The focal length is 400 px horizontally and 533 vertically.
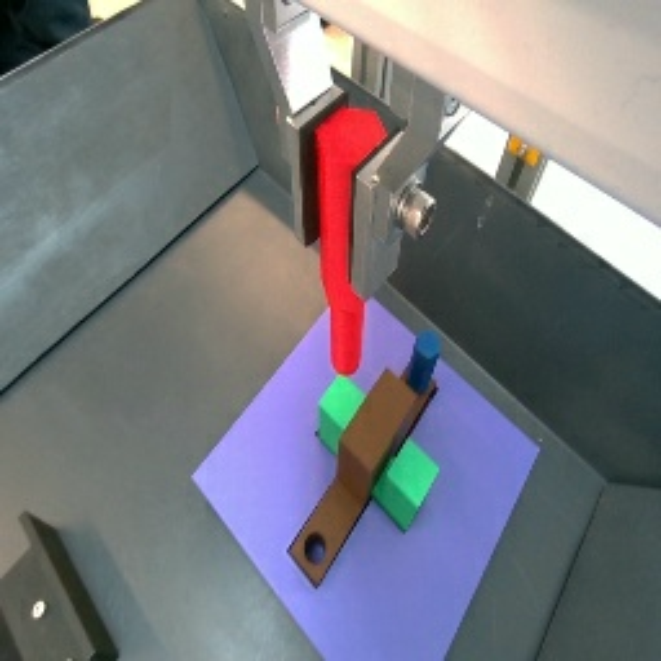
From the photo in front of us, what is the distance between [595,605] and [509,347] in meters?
0.187

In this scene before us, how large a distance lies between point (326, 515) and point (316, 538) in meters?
0.021

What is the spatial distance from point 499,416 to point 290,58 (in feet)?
1.141

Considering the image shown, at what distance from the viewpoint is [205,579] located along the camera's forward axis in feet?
1.242

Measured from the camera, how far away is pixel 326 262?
0.154m

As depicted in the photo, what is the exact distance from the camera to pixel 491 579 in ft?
1.247

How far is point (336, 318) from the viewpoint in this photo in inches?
6.86

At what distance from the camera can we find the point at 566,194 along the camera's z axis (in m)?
0.562

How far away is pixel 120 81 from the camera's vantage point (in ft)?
1.641

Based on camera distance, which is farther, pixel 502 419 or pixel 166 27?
pixel 166 27

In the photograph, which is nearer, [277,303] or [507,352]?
[507,352]

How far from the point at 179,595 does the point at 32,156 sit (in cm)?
40.3

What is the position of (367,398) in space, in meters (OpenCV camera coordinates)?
(0.034, 0.039, 0.309)

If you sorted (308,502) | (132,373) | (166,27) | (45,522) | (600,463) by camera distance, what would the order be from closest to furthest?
(308,502), (45,522), (600,463), (132,373), (166,27)

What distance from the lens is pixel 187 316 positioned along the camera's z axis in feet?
1.638

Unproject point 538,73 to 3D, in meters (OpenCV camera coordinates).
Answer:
(0.034, -0.031, 0.064)

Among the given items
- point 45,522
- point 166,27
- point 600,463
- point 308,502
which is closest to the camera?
point 308,502

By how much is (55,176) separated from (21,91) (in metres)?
0.073

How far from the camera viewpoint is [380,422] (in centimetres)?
30.1

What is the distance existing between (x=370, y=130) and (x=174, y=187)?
0.480m

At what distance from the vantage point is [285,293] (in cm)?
51.4

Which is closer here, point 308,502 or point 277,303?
point 308,502

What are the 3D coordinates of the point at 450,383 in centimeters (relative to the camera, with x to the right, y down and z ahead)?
(12.8, 4.0, 40.5)
